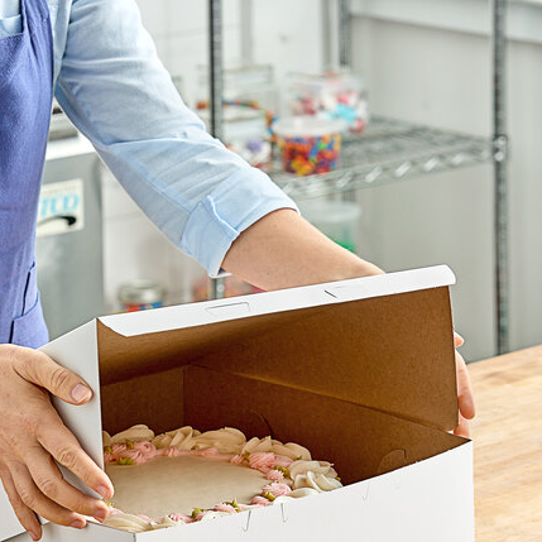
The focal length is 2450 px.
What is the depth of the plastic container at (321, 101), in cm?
585.9
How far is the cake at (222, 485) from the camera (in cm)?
217.9
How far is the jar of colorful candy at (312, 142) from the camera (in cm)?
583.7
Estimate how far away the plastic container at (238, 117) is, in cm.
581.9
